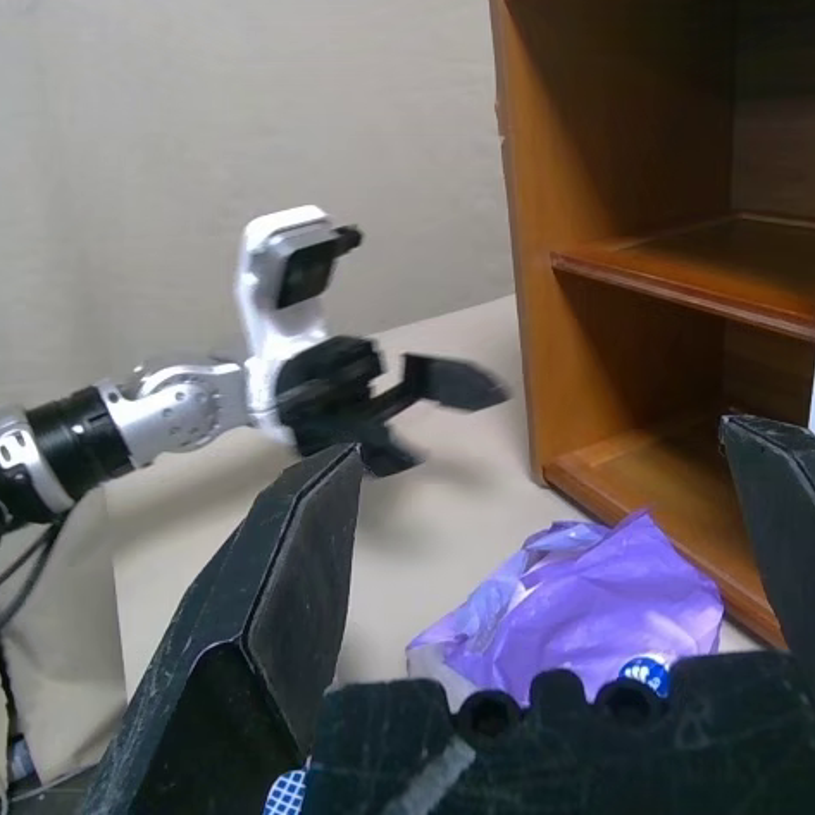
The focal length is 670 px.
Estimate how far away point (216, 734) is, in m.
0.065
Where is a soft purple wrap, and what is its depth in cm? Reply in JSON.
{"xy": [591, 598], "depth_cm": 27.1}
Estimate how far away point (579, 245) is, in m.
0.436
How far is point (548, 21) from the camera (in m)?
0.374
